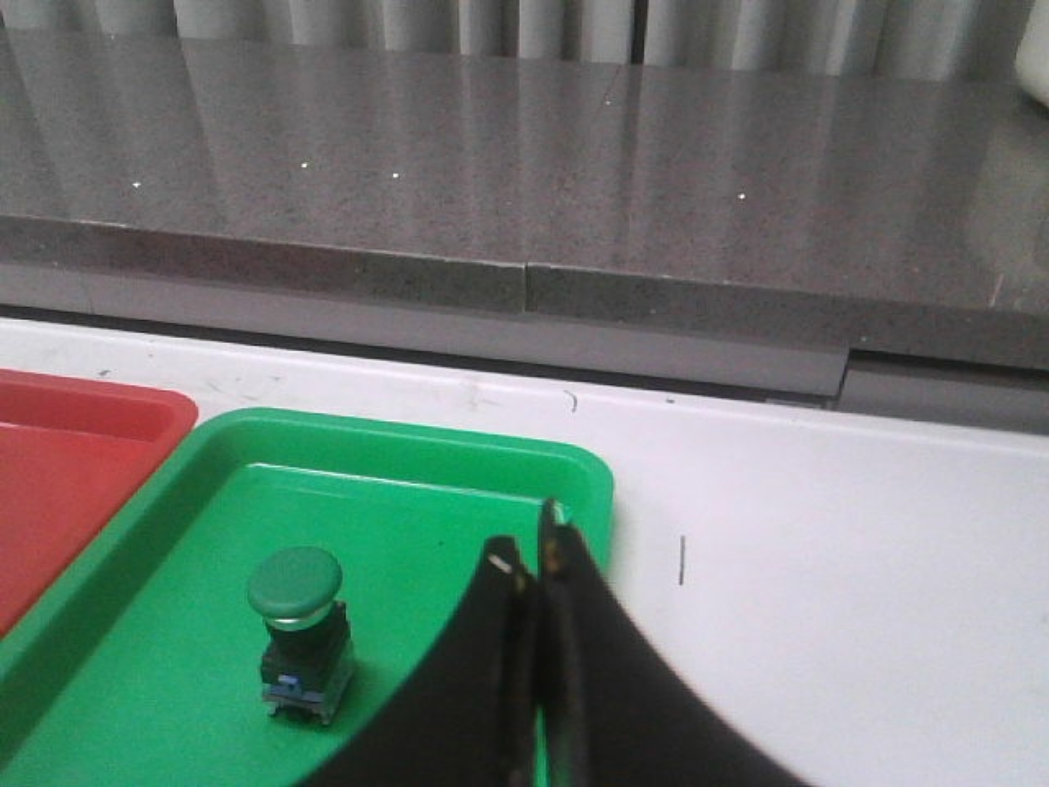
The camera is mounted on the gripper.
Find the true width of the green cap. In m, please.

0.036

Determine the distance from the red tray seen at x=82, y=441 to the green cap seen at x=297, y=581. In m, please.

0.284

